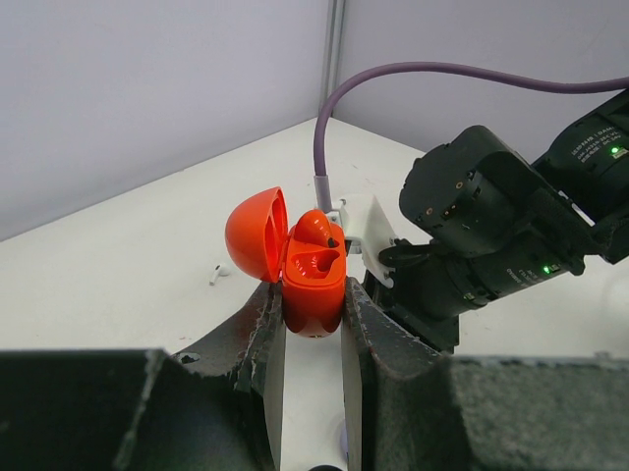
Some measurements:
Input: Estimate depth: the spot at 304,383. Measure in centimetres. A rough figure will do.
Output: In camera coordinates, the spot at 304,383 has a depth of 37 cm.
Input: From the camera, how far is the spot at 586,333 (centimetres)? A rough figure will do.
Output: In this image, the depth of the spot at 586,333 is roughly 45 cm.
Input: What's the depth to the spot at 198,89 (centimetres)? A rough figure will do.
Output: The photo places the spot at 198,89 at a depth of 65 cm.
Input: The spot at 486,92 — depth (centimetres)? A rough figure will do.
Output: The z-distance from the camera to the spot at 486,92 is 71 cm.
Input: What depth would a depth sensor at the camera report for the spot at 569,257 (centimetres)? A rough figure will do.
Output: In camera coordinates, the spot at 569,257 has a depth of 24 cm.
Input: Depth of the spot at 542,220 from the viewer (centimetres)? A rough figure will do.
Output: The spot at 542,220 appears at a camera distance of 23 cm.
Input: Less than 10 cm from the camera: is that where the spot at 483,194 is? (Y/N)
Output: N
